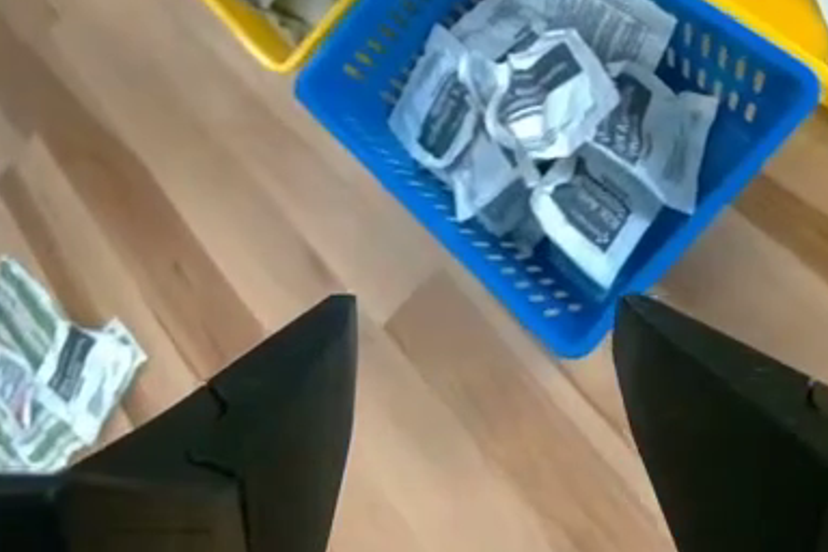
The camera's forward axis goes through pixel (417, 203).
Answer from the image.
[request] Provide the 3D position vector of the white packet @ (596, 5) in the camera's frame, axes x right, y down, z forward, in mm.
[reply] (60, -70, 250)
